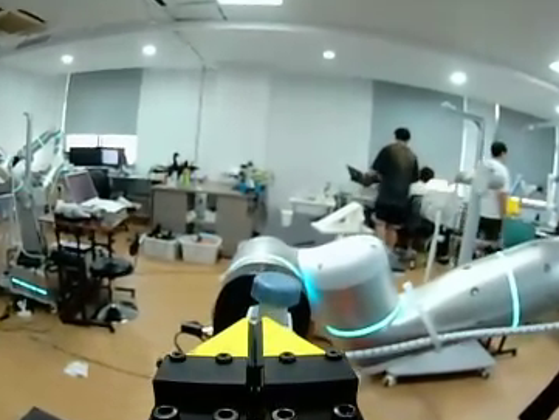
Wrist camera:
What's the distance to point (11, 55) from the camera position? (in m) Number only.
2.933

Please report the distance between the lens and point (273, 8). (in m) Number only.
2.750

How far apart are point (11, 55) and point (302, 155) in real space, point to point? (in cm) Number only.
453.6

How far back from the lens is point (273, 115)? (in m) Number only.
4.806

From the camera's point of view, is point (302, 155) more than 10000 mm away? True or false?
False

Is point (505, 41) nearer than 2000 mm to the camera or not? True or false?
False

